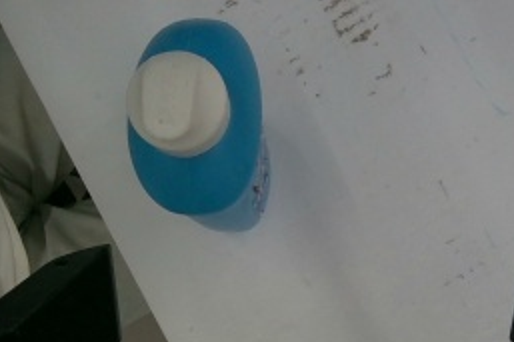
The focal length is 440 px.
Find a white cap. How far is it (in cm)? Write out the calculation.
Pixel: (177, 97)
Opposite edges: (127, 105), (229, 105)
Size in pixels = 229 - 127 = 102 px
Real size ≈ 3.2 cm
Distance = focal length · real size / size in pixels = 440 · 3.2 / 102 = 13.8 cm
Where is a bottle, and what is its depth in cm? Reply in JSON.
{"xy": [197, 147], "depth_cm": 14.2}
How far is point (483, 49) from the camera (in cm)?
32.9
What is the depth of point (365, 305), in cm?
32.6
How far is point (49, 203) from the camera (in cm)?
51.2
